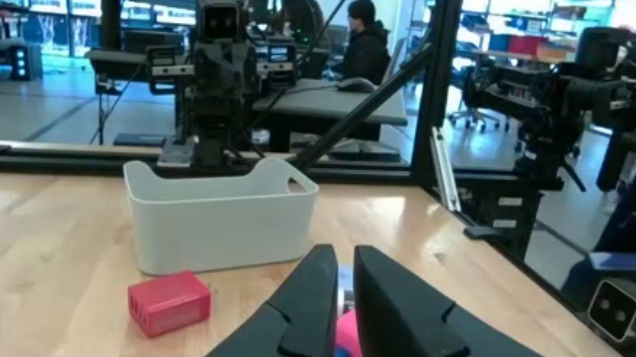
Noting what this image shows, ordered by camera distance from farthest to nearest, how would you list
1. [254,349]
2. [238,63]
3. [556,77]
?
[556,77], [238,63], [254,349]

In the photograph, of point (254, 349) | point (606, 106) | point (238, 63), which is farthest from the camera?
point (606, 106)

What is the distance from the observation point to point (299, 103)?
110.4 centimetres

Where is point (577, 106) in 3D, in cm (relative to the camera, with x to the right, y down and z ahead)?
(45.3, -12.6, 83.5)

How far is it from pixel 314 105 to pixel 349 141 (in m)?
0.15

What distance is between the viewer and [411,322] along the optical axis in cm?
6.9

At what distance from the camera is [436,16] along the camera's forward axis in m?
0.74

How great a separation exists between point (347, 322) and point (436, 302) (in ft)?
1.02

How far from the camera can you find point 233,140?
0.76 m

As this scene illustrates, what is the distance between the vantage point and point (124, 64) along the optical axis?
3.692 ft

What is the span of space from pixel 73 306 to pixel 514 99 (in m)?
0.84

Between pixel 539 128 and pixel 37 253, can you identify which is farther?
pixel 539 128

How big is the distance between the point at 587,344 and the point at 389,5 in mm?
4457

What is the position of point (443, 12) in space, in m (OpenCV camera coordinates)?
(0.195, -0.259, 0.736)

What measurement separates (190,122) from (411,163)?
1.238ft

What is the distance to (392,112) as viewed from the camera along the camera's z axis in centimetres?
102.2

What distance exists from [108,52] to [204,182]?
735mm

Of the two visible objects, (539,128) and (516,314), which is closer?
(516,314)

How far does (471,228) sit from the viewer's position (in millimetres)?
650

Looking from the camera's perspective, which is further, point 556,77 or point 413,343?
point 556,77

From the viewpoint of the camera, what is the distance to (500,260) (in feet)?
1.90

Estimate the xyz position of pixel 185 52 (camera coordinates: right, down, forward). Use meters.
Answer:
(-0.162, -0.153, 0.567)

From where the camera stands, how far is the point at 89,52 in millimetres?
1121
